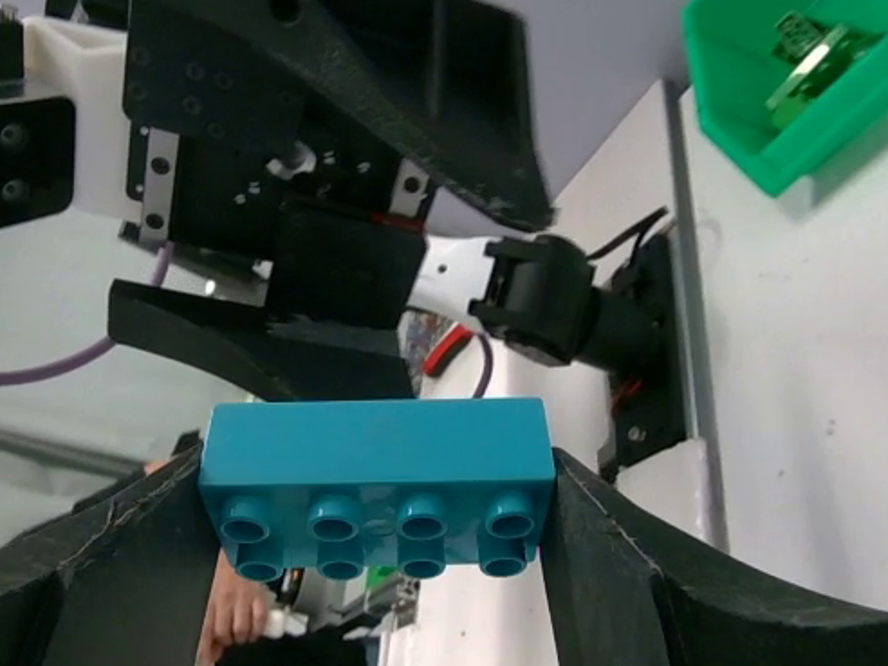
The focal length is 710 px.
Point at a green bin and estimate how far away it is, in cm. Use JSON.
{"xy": [807, 76], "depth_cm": 45.4}
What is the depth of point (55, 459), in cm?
239.5
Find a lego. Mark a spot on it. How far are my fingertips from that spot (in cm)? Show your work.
Where the fingertips would meet: pixel (380, 457), depth ≈ 14.9 cm
Lego: pixel (378, 464), depth ≈ 12.8 cm
Forward = object depth - fingertip depth = 12.8 - 14.9 = -2.1 cm
Right of the fingertips ≈ 0.0 cm
Down from the fingertips ≈ -0.1 cm
Total distance = √(forward² + right² + down²) = √((-2.1)² + 0.0² + (-0.1)²) = 2.1 cm
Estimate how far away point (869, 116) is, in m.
0.411
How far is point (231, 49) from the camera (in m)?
0.193
